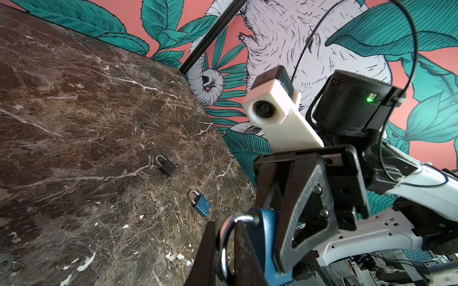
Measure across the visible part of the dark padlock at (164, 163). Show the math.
Actual span ≈ 5.3 cm
Edge pixels: (156, 156), (173, 171)
Apparent span = √((173 - 156)² + (171 - 156)²) = 23 px
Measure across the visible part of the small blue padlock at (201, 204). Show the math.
Actual span ≈ 6.5 cm
Edge pixels: (190, 191), (208, 212)
Apparent span = √((208 - 190)² + (212 - 191)²) = 28 px
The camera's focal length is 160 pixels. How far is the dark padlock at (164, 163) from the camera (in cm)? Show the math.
Distance = focal length · actual span / apparent span = 160 · 5.3 / 23 = 36.9 cm
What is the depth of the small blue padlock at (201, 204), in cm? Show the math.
Distance = focal length · actual span / apparent span = 160 · 6.5 / 28 = 37.1 cm
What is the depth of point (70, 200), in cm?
22.5
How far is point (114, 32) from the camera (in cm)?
49.6
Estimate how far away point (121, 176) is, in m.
0.293
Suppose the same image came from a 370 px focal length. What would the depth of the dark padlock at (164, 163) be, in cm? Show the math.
Distance = focal length · actual span / apparent span = 370 · 5.3 / 23 = 85.3 cm
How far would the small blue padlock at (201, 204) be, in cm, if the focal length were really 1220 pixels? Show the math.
Distance = focal length · actual span / apparent span = 1220 · 6.5 / 28 = 283.2 cm
